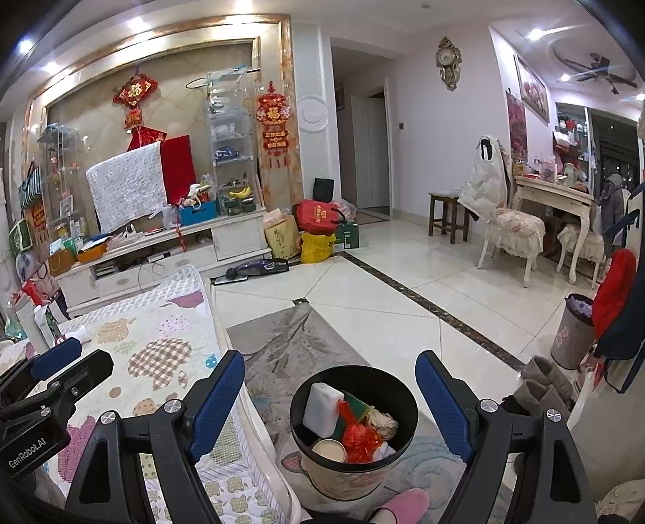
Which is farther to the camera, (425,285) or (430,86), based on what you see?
(430,86)

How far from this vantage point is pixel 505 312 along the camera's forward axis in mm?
1187

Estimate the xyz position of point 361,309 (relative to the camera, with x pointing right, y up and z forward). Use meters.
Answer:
(0.219, -0.260, 1.371)

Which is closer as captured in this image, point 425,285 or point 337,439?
point 337,439

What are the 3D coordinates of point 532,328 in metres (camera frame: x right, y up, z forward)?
(1.175, -0.330, 1.007)

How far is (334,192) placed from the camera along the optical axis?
2.532 m

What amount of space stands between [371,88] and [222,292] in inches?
139.45

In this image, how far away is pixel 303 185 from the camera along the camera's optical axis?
7.591ft

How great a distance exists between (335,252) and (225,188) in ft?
3.552

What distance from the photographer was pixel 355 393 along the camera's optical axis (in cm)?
43.6

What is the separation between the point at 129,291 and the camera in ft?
5.028

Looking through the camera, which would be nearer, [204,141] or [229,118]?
[229,118]

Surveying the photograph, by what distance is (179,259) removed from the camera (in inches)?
66.11

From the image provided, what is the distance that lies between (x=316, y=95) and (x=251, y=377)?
2423 mm

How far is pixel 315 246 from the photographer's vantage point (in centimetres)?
200.5

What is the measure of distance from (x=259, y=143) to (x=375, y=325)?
1.739 meters

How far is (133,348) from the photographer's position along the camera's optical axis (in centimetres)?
36.6
